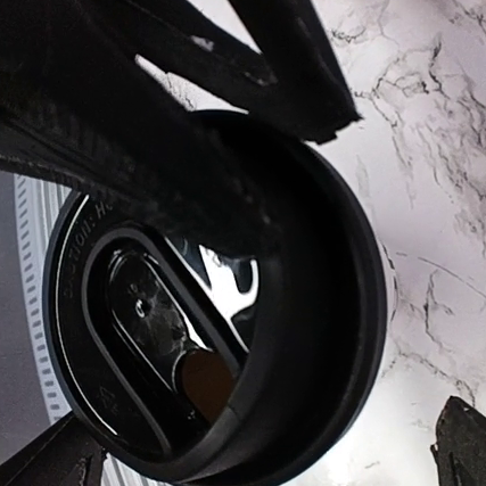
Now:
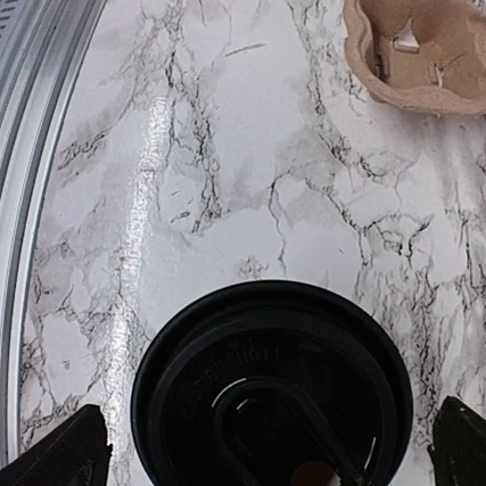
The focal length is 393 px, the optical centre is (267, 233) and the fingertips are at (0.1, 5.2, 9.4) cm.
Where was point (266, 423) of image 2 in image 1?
[134, 291]
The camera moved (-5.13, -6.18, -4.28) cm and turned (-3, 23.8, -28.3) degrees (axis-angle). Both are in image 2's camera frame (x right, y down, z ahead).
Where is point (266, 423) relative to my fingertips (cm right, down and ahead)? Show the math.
Same point in image 1: (134, 291)
Lens distortion: noticeable, but triangulation still works here
Without the rotation = (134, 291) rotated by (3, -23.8, 28.3) degrees = (-96, 147)
Parallax in x = -96 - 266 = -362 px
Pixels from centre = -96 - 267 = -363 px
Depth = (focal length * move right - pixels from centre * move ahead) / parallax = (393 * (-5.13) - (-363) * (-4.28)) / (-362) = (-2016.09 - 1553.64) / (-362) = -3569.73 / (-362) = 9.9 cm
Right of the camera ≈ 0.0 cm
Down from the camera ≈ 5.2 cm
Offset = (right, down, depth) - fingertips = (0.0, 5.2, 9.9) - (0.1, 5.2, 9.4) = (-0.1, 0.0, 0.5) cm
Between the fingers? yes
